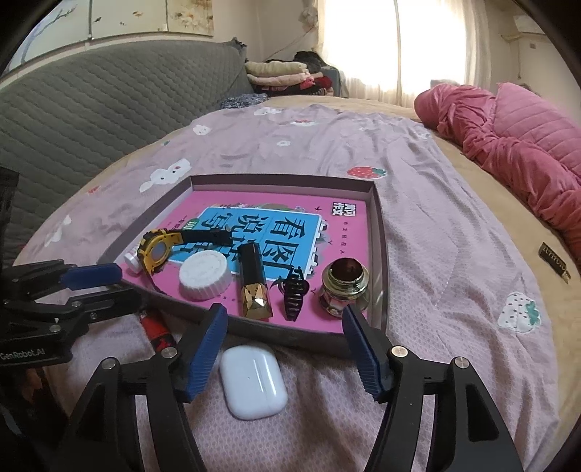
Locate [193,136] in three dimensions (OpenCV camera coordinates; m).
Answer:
(-0.306, -0.369, 0.626)

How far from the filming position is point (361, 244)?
0.234 metres

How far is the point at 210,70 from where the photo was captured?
103.8 cm

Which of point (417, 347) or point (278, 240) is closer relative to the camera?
point (417, 347)

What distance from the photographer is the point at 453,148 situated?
1.816 ft

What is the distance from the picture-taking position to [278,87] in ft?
4.992

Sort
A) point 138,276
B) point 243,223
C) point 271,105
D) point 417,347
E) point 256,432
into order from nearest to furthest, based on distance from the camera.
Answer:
point 256,432 → point 417,347 → point 138,276 → point 243,223 → point 271,105

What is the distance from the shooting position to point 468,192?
0.335 meters

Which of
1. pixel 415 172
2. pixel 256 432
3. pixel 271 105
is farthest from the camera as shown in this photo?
pixel 271 105

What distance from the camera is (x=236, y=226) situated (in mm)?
275

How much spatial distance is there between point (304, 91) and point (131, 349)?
199.4 cm

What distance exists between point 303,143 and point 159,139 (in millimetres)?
754

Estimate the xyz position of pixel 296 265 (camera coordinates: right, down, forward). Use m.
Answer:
(0.010, 0.016, 0.219)

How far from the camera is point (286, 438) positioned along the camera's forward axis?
0.371 feet

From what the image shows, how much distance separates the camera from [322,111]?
77.5cm

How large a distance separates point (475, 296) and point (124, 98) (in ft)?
3.836

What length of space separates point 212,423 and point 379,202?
0.273 meters

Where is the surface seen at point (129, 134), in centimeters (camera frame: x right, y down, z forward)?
(-64.6, -47.0, 66.3)

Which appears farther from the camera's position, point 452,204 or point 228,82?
point 228,82

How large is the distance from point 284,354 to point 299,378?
0.022 metres

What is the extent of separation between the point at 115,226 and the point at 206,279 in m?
0.272

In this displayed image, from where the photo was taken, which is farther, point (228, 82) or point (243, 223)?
point (228, 82)

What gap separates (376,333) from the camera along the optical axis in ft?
0.284
